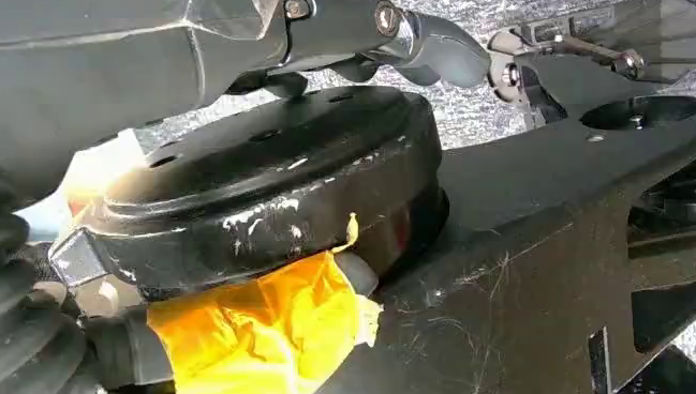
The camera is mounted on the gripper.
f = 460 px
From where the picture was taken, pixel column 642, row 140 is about 187 mm away.
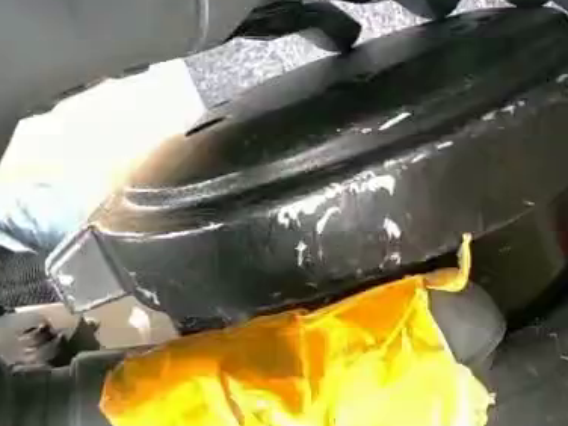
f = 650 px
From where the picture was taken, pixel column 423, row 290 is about 98 mm away.
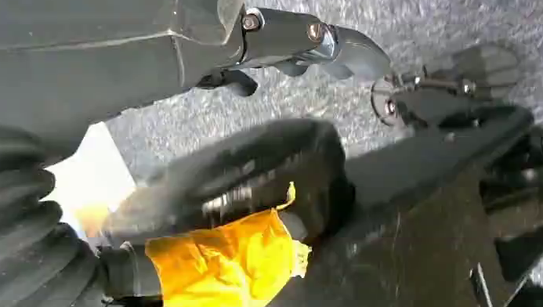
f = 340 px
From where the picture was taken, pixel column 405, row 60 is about 588 mm away.
